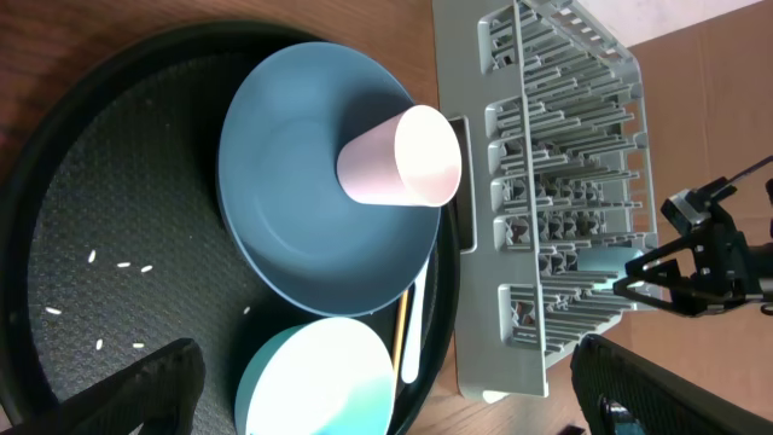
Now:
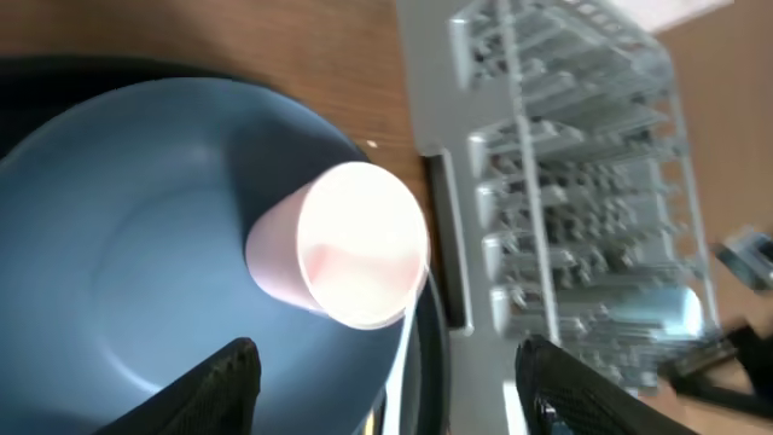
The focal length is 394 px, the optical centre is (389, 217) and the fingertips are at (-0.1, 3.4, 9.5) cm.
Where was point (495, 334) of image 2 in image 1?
[494, 249]
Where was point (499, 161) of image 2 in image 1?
[501, 131]
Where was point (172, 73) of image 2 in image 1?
[309, 38]
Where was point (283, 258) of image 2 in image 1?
[379, 161]
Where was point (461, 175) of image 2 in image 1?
[477, 136]
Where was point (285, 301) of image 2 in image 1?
[360, 201]
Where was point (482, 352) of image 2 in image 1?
[482, 264]
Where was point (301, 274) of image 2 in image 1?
[396, 168]
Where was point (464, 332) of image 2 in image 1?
[470, 251]
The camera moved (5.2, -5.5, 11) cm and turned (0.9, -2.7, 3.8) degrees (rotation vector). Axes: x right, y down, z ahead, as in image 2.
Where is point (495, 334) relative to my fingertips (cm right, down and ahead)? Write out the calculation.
Same point in image 1: (494, 249)
Lens distortion: small
With the camera's turn undone = (494, 249) rotated by (-0.9, 2.7, -3.8) degrees = (516, 248)
Parallax in y = 248 - 334 = -86 px
Pixels from centre = 248 - 217 = 31 px
Depth = (focal length * move down - pixels from centre * move ahead) / parallax = (394 * (-5.5) - 31 * 11) / (-86) = (-2167 - 341) / (-86) = -2508 / (-86) = 29.2 cm
Right of the camera = (x - centre x) * depth / focal length = (495 - 389) * 29.2 / 394 = 7.9 cm
Down from the camera = (y - centre y) * depth / focal length = (334 - 217) * 29.2 / 394 = 8.7 cm
Offset = (right, down, depth) - fingertips = (7.9, 8.7, 29.2) - (-0.1, 3.4, 9.5) = (8.0, 5.3, 19.7) cm
Would the fingertips close on that exact spot? no
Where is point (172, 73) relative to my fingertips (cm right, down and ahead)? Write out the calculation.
Same point in image 1: (309, 38)
Lens distortion: small
With the camera's turn undone = (309, 38) rotated by (-0.9, 2.7, -3.8) degrees = (317, 52)
Parallax in x = 317 - 172 = 145 px
Pixels from centre = 317 - 389 = -72 px
Depth = (focal length * move right - pixels from centre * move ahead) / parallax = (394 * 5.2 - (-72) * 11) / 145 = (2048.8 - (-792)) / 145 = 2840.8 / 145 = 19.6 cm
Right of the camera ~ -11.0 cm
Down from the camera ~ -7.3 cm
Offset = (right, down, depth) - fingertips = (-11.0, -7.3, 19.6) - (-0.1, 3.4, 9.5) = (-10.9, -10.7, 10.1) cm
Would the fingertips close on that exact spot? no
